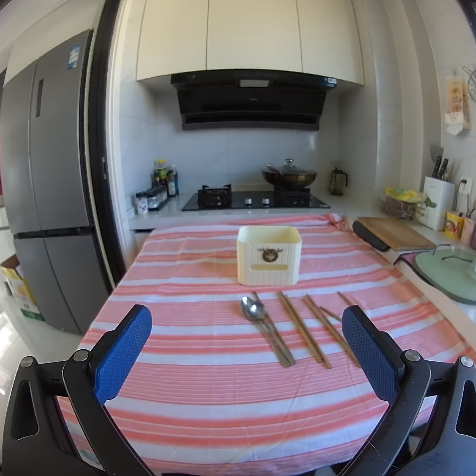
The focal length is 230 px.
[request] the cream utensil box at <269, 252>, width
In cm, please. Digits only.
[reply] 15.7
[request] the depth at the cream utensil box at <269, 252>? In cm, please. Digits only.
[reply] 54.7
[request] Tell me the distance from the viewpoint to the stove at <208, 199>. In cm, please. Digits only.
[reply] 118.8
